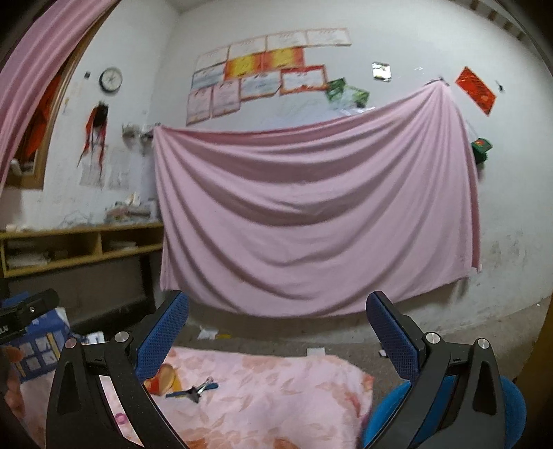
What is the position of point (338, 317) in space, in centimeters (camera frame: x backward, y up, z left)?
(-102.8, -46.7, -34.3)

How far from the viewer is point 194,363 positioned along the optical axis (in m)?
0.272

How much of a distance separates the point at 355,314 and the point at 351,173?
28.49 inches

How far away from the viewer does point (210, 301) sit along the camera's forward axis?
106.4 centimetres

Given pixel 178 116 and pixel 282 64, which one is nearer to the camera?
pixel 282 64

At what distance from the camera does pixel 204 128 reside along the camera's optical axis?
3.816ft

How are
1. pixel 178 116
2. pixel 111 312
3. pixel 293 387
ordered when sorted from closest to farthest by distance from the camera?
pixel 293 387 → pixel 111 312 → pixel 178 116

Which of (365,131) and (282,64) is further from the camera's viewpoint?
(282,64)

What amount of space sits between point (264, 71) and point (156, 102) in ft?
2.938

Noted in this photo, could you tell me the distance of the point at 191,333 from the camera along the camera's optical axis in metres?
1.165

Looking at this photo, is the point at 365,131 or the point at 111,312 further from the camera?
the point at 111,312

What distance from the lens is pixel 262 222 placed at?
1049mm

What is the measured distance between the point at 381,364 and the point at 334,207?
816 millimetres

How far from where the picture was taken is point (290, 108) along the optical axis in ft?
3.371

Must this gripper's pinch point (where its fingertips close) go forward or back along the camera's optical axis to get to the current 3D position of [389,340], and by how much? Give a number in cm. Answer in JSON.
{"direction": "back", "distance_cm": 5.5}

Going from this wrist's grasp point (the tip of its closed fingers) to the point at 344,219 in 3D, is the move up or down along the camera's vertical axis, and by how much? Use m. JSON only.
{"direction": "up", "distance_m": 0.085}

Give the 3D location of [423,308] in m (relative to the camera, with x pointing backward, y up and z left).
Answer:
(-0.890, -0.429, -0.813)

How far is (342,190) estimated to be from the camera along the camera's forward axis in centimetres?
93.5

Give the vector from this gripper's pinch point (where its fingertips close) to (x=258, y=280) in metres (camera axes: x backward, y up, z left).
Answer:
(-0.876, -0.208, 0.079)

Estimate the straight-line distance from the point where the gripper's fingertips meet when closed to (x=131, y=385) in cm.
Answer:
10.1

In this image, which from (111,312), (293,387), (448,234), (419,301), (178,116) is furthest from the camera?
(178,116)

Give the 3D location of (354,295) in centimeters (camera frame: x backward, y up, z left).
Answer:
(-90.5, -30.5, -37.5)

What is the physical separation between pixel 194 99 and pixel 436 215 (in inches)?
63.20

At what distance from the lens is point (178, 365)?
0.261m

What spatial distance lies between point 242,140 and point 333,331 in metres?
1.138

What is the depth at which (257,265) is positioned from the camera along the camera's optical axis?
1018 millimetres

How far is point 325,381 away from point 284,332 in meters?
0.955
